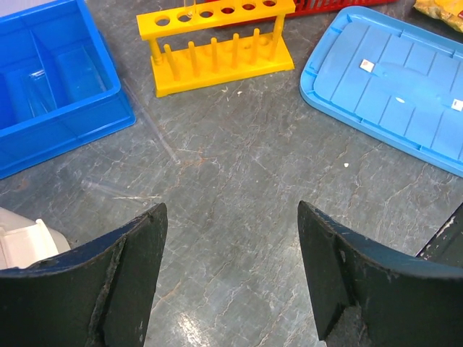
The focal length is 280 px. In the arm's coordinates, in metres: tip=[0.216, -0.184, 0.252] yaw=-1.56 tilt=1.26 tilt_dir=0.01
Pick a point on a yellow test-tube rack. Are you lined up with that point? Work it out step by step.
Yellow test-tube rack: pixel (197, 66)
Spot straight below the gripper: (234, 260)
Gap right in the image ≈ -0.058 m
Gap up in the image ≈ 0.287 m
Image right, in the arm's axes = (cos(yaw), sin(yaw)) = (cos(-1.56), sin(-1.56)) = (0.011, -1.000)
Image up, in the arm's axes = (-sin(yaw), cos(yaw)) = (1.000, 0.011)
Move = gap right × image right + gap up × image up = -0.058 × (0.011, -1.000) + 0.287 × (1.000, 0.011) = (0.286, 0.061) m
Goal = tip + move = (0.216, -0.184) + (0.286, 0.061) = (0.502, -0.123) m
Distance to move = √(0.286² + 0.061²) = 0.292 m
Lined up (within 0.02 m)? 0.292 ≥ 0.02, so no
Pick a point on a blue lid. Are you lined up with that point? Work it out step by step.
Blue lid: pixel (383, 75)
Spot straight below the gripper: (234, 260)
Gap right in the image ≈ 0.250 m
Gap up in the image ≈ 0.296 m
Image right, in the arm's axes = (cos(yaw), sin(yaw)) = (cos(-1.56), sin(-1.56)) = (0.011, -1.000)
Image up, in the arm's axes = (-sin(yaw), cos(yaw)) = (1.000, 0.011)
Move = gap right × image right + gap up × image up = 0.250 × (0.011, -1.000) + 0.296 × (1.000, 0.011) = (0.299, -0.247) m
Goal = tip + move = (0.216, -0.184) + (0.299, -0.247) = (0.515, -0.431) m
Distance to move = √(0.299² + (-0.247)²) = 0.388 m
Lined up (within 0.02 m)? 0.388 ≥ 0.02, so no
